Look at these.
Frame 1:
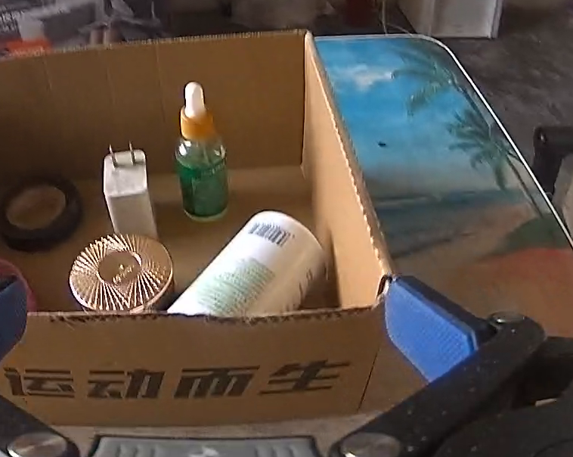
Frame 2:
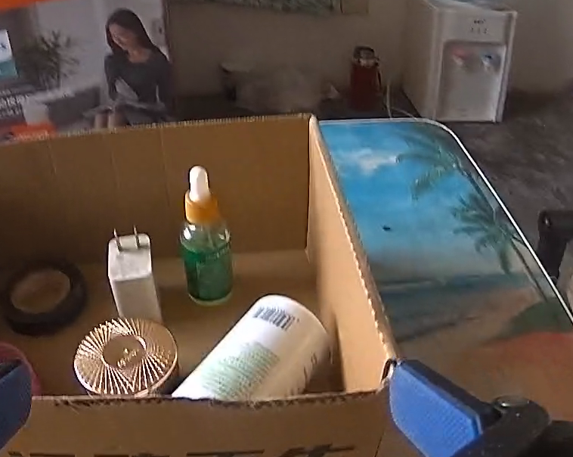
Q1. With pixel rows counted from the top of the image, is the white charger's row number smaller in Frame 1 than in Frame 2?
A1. Yes.

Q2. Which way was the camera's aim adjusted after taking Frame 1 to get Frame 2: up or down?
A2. Up.

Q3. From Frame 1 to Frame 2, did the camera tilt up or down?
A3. Up.

